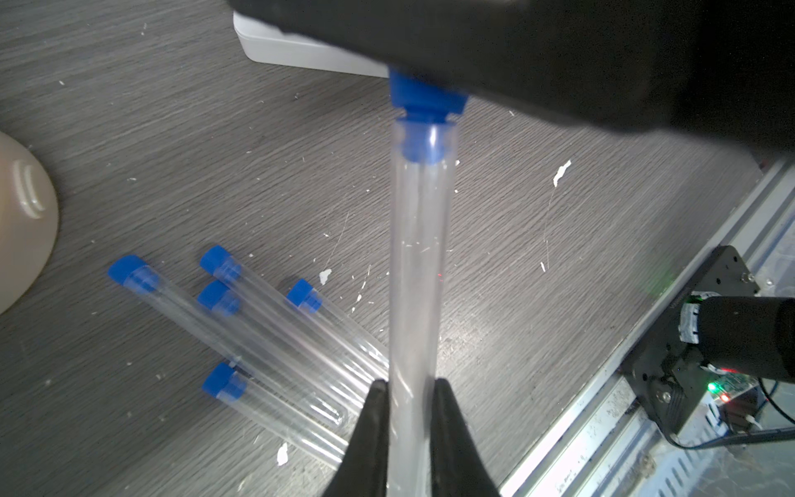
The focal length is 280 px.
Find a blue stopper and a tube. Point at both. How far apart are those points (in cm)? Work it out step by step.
Blue stopper: at (222, 384), depth ≈ 16.8 cm
Tube: at (271, 334), depth ≈ 18.1 cm
Gap in the image plane ≈ 3.4 cm
Depth gap = 18.1 - 16.8 = 1.3 cm
Distance = √(gap in the image plane² + depth gap²) = √(3.4² + 1.3²) = 3.6 cm
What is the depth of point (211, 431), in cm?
16.5
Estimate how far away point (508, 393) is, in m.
0.220
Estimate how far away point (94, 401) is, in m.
0.152
